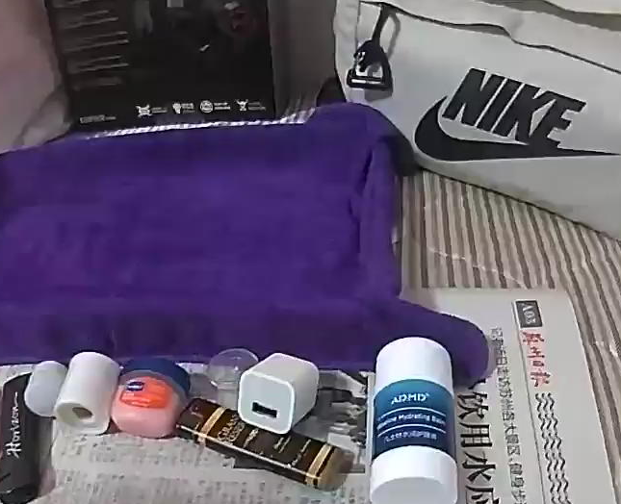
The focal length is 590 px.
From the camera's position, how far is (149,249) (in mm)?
389

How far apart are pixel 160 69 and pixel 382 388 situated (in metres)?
0.402

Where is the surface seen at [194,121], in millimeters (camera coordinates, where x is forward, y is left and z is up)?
(560, 111, 129)

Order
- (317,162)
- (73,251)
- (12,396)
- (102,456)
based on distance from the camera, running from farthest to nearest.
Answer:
(317,162)
(73,251)
(12,396)
(102,456)

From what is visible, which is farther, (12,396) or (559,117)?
(559,117)

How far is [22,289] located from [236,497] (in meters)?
0.223

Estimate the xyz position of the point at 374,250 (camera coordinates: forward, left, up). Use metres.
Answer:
(0.322, -0.034, 0.001)

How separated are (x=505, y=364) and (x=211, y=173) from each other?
0.271 metres

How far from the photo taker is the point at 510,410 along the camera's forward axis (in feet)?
0.878

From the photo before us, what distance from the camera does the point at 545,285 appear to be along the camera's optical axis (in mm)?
345

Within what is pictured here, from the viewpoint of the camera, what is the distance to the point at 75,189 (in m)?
0.466

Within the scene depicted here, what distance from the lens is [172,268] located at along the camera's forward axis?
0.369 meters

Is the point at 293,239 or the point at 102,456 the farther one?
the point at 293,239

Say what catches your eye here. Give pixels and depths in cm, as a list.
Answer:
- white charger [276,397]: 25.4 cm
- grey NIKE bag [576,95]: 34.9 cm
- dark gold bar [269,455]: 24.8 cm
- white-and-blue bottle [412,437]: 22.3 cm

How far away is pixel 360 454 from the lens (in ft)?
0.840

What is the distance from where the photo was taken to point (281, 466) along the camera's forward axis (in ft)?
0.802

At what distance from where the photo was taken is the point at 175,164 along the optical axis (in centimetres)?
46.3

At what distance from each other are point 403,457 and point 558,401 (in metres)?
0.100
